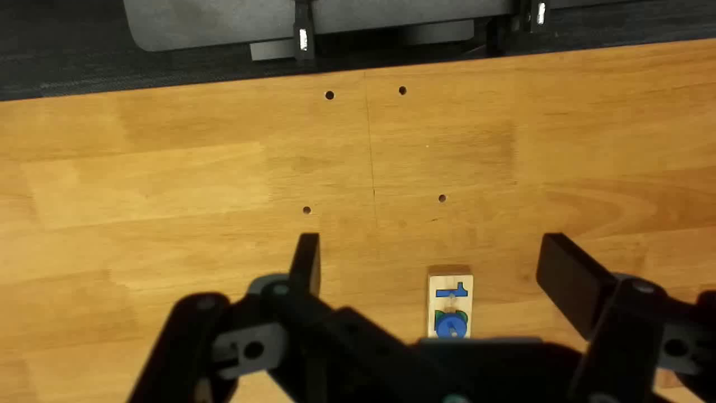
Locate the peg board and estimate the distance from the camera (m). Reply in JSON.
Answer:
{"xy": [444, 303], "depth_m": 0.505}

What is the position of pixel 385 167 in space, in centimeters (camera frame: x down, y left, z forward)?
(-4.1, -3.1, 47.0)

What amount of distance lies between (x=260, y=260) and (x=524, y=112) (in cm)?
35.0

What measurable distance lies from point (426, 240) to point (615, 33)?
3.609 feet

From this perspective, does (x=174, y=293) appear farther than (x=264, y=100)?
Yes

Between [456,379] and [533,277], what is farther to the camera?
[533,277]

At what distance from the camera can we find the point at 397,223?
19.11 inches

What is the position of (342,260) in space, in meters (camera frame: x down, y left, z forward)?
(0.069, 0.019, 0.495)

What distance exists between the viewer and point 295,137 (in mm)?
460

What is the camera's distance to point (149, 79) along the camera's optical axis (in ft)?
3.88

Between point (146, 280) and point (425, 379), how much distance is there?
1.657 feet

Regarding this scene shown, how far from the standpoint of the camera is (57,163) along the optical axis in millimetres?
462

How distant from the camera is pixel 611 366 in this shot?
7.8cm

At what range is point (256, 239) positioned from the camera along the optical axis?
19.18 inches

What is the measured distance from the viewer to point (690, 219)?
1.610ft

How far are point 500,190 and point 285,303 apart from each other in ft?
1.37

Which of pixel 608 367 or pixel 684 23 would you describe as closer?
pixel 608 367

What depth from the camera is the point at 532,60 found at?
44.6 cm
